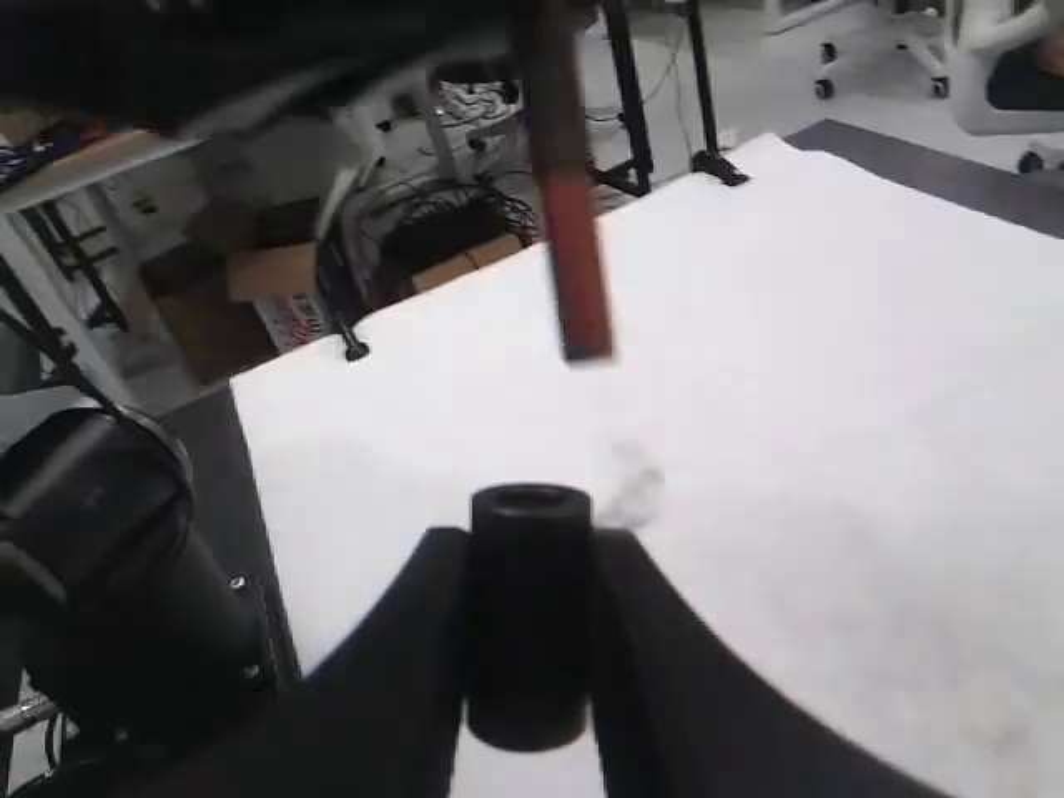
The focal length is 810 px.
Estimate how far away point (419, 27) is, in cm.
12.9
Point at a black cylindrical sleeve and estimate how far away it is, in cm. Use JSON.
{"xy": [527, 632], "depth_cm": 10.9}
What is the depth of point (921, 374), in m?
0.529
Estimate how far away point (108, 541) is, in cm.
37.6
